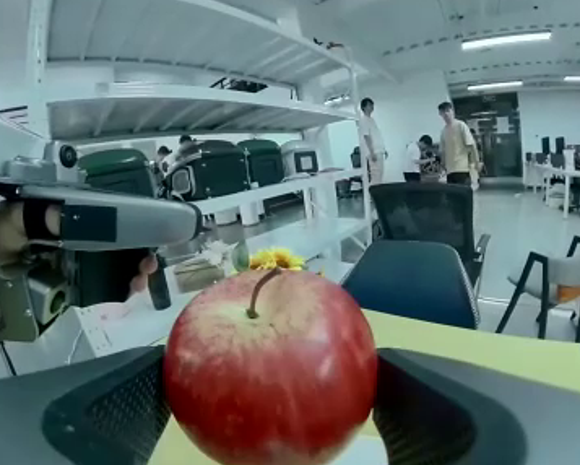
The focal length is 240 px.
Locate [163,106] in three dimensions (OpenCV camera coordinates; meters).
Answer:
(-0.495, -0.503, 0.835)

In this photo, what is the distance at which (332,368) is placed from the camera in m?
0.064

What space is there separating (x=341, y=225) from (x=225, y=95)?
1349mm

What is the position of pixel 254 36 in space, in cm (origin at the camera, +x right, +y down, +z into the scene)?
(-17.8, -107.9, 113.0)

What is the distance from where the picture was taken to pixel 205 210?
870 millimetres

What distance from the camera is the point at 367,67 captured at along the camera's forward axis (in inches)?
142.99

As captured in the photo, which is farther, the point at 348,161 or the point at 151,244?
the point at 348,161

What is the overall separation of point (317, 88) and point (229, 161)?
1.673 m

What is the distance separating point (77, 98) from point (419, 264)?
1.151m

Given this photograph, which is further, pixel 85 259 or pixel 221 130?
pixel 221 130

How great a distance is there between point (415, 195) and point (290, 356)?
1.137 m

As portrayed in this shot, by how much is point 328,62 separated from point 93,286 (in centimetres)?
204.2

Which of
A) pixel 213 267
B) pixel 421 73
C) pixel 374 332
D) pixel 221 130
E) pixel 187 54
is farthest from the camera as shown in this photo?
pixel 421 73

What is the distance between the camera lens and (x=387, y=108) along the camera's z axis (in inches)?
193.44

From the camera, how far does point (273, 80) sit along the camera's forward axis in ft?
6.231

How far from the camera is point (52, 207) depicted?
10.0 cm

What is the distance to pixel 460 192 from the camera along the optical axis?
35.27 inches

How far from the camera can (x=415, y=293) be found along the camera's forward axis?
2.319 ft

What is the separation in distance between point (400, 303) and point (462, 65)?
6.020 m

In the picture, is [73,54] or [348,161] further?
[348,161]

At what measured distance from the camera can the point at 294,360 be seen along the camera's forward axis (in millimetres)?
62

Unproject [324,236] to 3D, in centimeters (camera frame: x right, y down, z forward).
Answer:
(23.7, 2.8, 169.5)

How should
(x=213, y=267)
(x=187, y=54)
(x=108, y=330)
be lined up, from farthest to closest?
(x=187, y=54), (x=213, y=267), (x=108, y=330)
